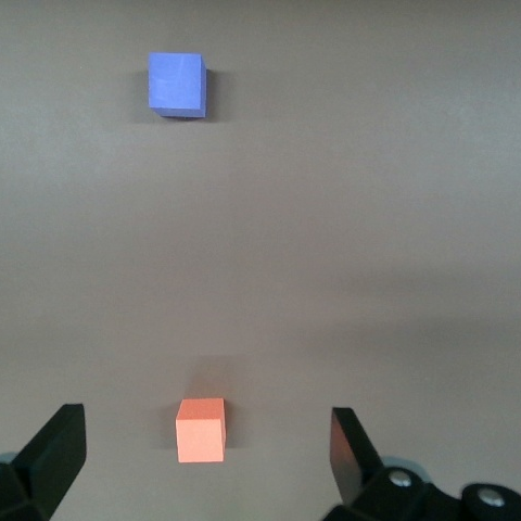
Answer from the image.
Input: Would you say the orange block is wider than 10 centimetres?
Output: No.
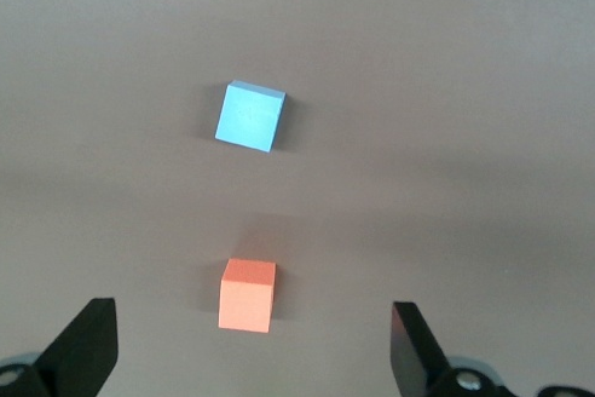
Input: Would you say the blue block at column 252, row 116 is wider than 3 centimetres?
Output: Yes.
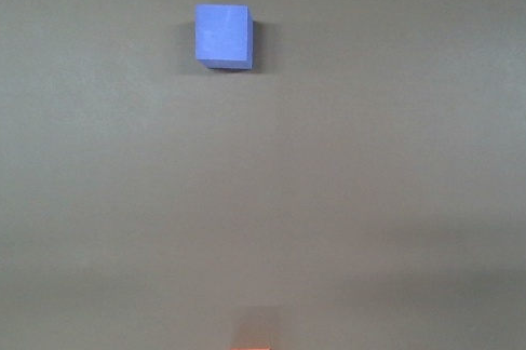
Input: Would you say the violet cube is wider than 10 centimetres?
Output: No.
